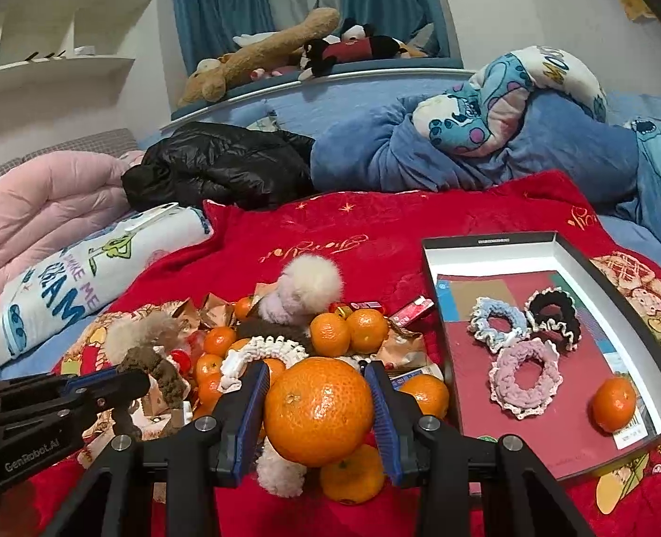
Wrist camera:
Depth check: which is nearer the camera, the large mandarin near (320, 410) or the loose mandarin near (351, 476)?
Pretty sure it's the large mandarin.

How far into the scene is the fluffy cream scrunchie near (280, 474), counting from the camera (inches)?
That's 5.2in.

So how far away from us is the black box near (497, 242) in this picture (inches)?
13.5in from the camera.

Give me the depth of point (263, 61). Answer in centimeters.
It's about 109.5cm away.

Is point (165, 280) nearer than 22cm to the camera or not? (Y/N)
N

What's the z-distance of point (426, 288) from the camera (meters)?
Depth: 0.327m.

